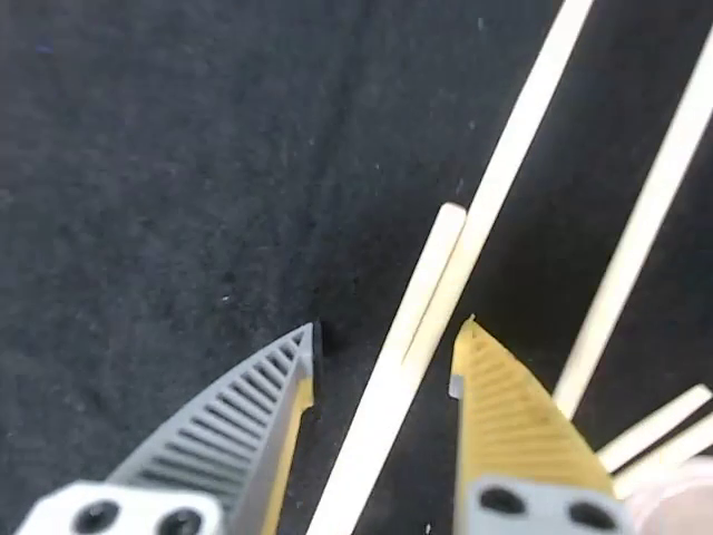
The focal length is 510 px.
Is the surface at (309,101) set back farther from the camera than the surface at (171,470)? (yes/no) Yes
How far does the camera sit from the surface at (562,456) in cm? 8.7 centimetres
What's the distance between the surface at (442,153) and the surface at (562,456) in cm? 6.7 centimetres
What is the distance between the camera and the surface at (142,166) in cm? 12.2 centimetres
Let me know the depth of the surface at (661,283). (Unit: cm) 12.1 centimetres
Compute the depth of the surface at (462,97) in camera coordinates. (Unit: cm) 11.2 centimetres
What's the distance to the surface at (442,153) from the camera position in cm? 11.6 centimetres
